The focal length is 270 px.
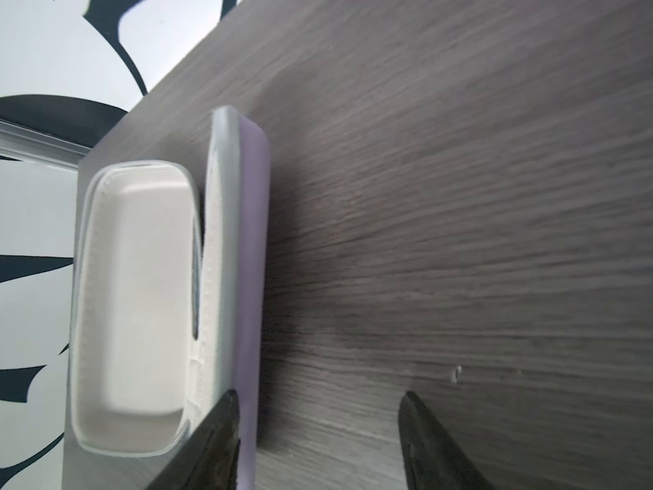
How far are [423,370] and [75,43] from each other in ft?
1.24

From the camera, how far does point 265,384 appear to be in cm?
14.6

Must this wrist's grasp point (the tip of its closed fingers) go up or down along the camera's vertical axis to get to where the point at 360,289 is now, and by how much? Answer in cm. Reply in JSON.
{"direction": "up", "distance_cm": 3.4}

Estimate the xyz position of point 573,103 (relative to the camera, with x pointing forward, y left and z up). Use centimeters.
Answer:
(8.2, -7.4, 4.0)

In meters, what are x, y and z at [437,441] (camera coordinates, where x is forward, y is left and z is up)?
(0.068, -0.028, -0.046)

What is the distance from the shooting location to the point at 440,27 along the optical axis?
0.11 meters

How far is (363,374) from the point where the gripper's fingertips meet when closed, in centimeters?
2.4

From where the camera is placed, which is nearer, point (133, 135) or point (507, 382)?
point (507, 382)

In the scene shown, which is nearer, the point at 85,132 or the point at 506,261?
the point at 506,261

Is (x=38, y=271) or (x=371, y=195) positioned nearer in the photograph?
(x=371, y=195)

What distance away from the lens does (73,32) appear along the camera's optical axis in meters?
0.25

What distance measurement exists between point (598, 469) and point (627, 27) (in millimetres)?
113

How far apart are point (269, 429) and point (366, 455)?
56 mm

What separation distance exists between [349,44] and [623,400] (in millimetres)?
158

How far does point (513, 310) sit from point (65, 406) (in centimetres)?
55.5

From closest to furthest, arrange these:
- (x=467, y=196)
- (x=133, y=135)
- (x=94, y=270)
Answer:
1. (x=467, y=196)
2. (x=94, y=270)
3. (x=133, y=135)

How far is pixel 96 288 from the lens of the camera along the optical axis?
17.5cm

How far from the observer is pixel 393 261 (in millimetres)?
110

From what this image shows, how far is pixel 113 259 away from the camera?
0.593 ft

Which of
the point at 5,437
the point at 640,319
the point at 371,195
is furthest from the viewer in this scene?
the point at 5,437

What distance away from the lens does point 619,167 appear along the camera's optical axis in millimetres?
75

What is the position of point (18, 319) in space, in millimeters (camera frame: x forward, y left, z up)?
(365, 408, -92)

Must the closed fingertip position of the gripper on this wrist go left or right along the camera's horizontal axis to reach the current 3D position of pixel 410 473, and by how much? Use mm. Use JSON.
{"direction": "right", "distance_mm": 24}

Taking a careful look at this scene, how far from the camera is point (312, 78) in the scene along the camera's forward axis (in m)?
0.15

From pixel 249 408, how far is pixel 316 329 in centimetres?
4.1

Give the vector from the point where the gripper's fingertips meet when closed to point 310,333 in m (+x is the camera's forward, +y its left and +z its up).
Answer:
(0.037, 0.009, 0.012)

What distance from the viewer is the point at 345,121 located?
0.13 meters
